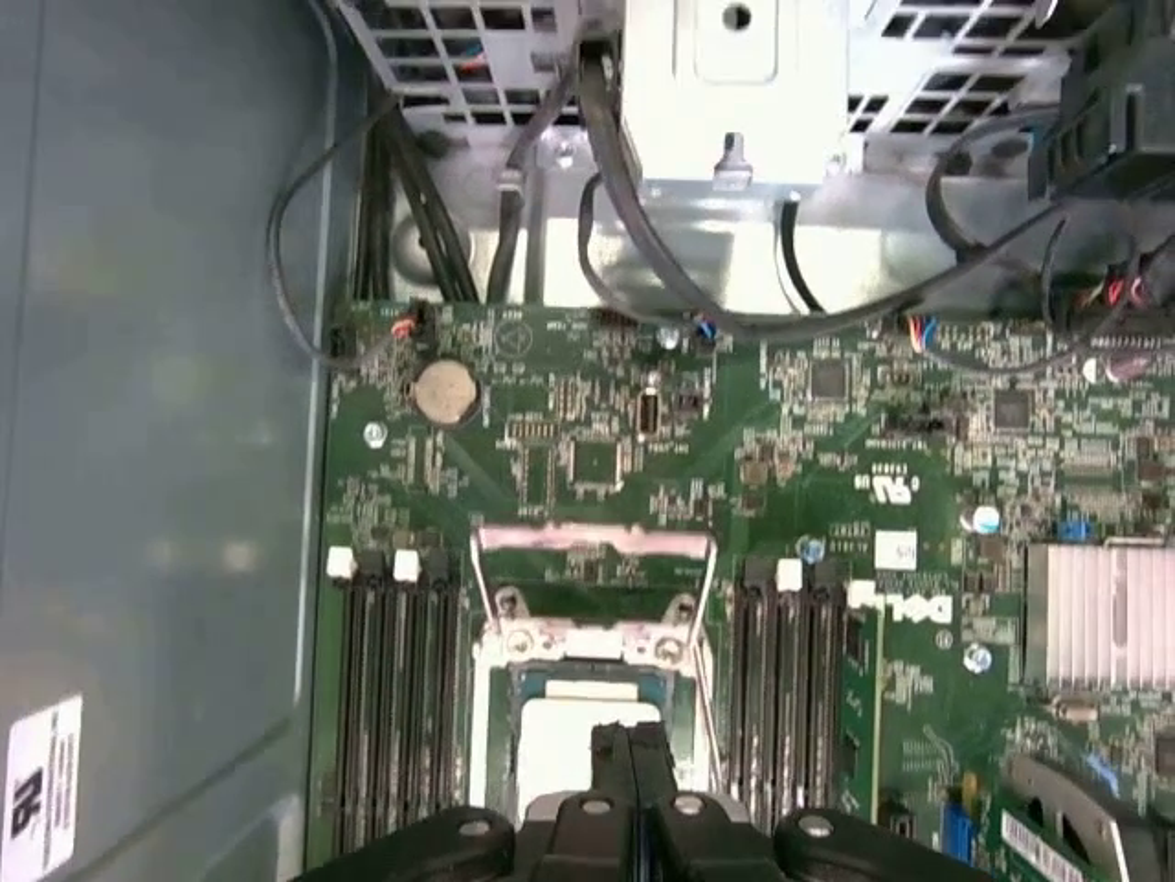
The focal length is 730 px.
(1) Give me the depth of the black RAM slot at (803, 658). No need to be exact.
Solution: 22 cm
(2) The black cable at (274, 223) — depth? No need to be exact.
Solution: 20 cm
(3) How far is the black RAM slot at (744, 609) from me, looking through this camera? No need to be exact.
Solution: 23 cm
